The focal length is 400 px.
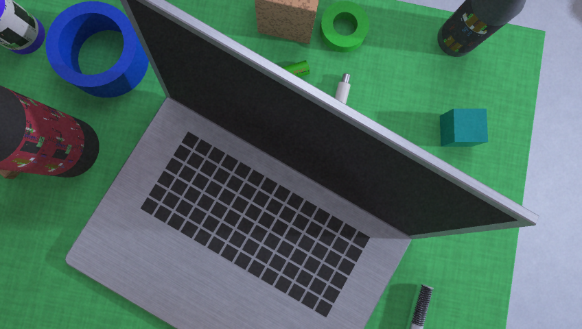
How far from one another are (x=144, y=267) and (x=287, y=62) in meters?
0.316

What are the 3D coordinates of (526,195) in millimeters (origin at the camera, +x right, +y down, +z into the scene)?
(831, 110, 1415)

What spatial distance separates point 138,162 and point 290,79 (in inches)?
11.18

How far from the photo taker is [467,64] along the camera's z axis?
538 millimetres

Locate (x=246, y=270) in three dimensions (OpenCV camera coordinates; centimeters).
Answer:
(-5.4, 13.0, 48.9)

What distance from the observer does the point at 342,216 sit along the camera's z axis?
0.500 m

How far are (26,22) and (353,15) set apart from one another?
40.1 centimetres

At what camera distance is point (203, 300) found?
0.483m

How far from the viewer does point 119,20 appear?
1.563 feet

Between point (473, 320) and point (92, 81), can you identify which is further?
point (473, 320)

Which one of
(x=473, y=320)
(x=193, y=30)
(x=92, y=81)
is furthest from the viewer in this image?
(x=473, y=320)

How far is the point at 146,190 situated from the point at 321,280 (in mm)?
242

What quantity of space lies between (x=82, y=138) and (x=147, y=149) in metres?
0.073

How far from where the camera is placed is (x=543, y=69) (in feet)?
4.804

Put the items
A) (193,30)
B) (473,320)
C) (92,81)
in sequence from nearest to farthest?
(193,30), (92,81), (473,320)

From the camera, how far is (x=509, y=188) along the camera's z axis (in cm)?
52.4

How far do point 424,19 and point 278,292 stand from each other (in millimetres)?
407

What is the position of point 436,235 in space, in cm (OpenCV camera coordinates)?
(15.8, 7.7, 43.5)

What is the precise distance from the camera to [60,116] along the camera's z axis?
430 mm

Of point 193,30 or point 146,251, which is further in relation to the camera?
point 146,251

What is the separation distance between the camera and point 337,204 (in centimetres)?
50.1

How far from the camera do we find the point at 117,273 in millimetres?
483

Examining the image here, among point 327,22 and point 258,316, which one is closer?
point 258,316
